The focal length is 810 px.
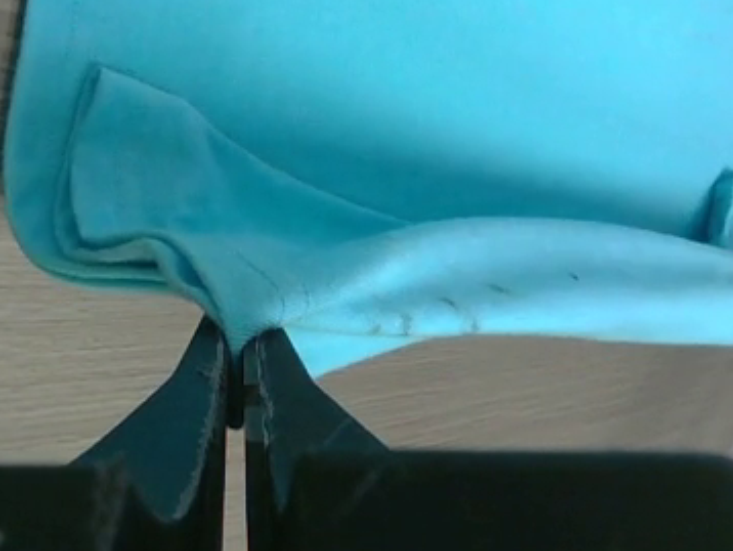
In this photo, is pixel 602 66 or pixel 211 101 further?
pixel 602 66

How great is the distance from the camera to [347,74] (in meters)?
0.24

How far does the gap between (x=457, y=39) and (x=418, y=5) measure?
26 millimetres

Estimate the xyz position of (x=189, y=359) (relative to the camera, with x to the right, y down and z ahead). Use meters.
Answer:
(-0.025, 0.012, 0.114)

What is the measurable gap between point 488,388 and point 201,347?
12.05 inches

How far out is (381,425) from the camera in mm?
354

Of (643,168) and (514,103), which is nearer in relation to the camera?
(514,103)

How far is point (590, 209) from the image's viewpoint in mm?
398

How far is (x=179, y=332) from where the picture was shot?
245mm

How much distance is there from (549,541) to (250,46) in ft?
0.65

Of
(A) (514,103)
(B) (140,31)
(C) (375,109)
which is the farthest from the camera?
(A) (514,103)

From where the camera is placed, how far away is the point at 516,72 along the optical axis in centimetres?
30.6

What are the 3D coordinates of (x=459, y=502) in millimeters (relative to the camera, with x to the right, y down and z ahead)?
(4, 9, 35)

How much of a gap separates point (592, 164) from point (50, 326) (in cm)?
26.1

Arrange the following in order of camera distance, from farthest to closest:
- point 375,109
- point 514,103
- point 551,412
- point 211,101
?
point 551,412 > point 514,103 > point 375,109 > point 211,101

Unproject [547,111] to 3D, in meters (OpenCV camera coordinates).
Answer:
(0.072, -0.067, 0.333)

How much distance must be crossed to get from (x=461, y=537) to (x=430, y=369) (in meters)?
0.33

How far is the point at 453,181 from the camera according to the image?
30.8 cm

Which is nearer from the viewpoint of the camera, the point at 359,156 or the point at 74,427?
the point at 74,427

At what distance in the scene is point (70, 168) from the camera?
0.19 meters

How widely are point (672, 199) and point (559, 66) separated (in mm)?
168

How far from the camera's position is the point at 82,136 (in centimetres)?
18.6

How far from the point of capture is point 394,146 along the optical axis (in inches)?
10.79
